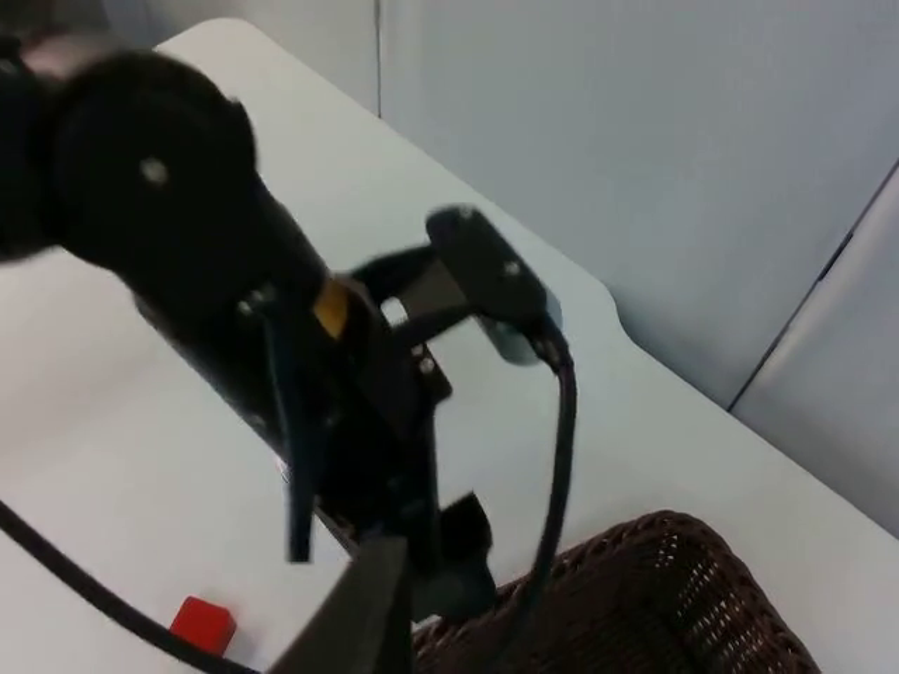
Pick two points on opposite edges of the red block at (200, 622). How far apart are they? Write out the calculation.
Physical span ≈ 3.5 cm
Edges: (178, 611), (231, 637)
Span in pixels = √((231 - 178)² + (637 - 611)²) = 59 px
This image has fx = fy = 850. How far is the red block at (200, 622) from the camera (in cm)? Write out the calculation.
Depth = focal length · physical span / span in pixels = 850 · 3.5 / 59 = 50.4 cm
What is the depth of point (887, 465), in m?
0.61
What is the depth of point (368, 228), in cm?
72.0
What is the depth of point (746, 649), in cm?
51.4
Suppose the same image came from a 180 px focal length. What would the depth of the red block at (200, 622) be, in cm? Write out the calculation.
Depth = focal length · physical span / span in pixels = 180 · 3.5 / 59 = 10.7 cm
